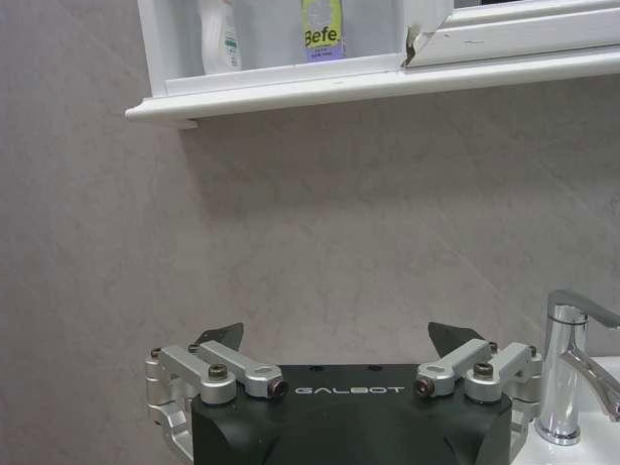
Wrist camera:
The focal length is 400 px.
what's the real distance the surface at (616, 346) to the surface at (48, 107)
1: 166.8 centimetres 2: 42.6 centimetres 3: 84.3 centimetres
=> 3: 84.3 centimetres
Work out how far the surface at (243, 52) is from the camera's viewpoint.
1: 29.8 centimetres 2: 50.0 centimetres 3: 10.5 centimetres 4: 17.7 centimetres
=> 2: 50.0 centimetres
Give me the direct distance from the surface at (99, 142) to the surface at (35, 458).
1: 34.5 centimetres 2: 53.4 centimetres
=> 2: 53.4 centimetres
